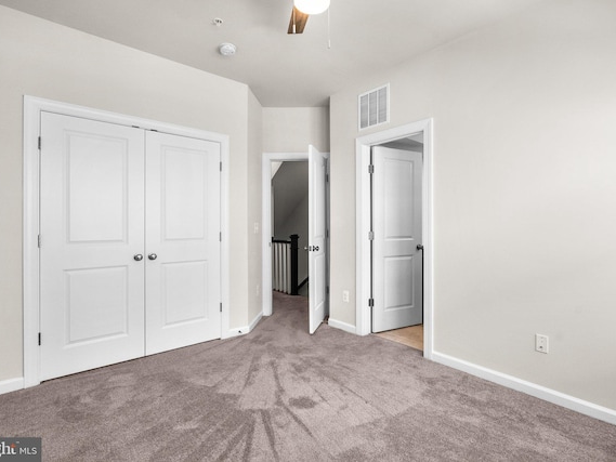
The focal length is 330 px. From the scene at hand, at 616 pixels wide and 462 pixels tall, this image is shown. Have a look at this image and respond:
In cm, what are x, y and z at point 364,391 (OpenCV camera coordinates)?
(39, 110, 227)

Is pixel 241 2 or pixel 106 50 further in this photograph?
pixel 106 50

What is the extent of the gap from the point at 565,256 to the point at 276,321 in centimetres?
292

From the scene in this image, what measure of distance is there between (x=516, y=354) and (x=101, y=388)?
291cm

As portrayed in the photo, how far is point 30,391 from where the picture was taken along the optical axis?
2299mm

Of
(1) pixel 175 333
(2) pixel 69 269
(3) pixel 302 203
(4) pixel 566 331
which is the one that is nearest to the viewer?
(4) pixel 566 331

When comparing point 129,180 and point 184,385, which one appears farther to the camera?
point 129,180

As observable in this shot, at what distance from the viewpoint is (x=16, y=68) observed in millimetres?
2328

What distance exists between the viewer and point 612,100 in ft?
6.21

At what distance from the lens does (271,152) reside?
425 centimetres

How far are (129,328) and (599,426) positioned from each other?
332cm

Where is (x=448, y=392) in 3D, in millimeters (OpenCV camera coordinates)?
(968, 1107, 2261)

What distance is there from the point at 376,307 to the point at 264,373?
4.94ft

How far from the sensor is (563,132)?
2.08m

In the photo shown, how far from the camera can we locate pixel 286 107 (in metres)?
4.22

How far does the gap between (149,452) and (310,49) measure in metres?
2.98

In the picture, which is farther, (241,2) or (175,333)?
(175,333)

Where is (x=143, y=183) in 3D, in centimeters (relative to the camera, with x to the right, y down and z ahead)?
(-142, -41, 289)

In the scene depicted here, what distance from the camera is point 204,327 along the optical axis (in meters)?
3.26

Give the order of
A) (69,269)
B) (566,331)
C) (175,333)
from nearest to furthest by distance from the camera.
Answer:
1. (566,331)
2. (69,269)
3. (175,333)

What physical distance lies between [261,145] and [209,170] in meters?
1.10

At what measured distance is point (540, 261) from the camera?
2.19 m

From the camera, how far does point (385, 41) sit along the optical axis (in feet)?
8.79
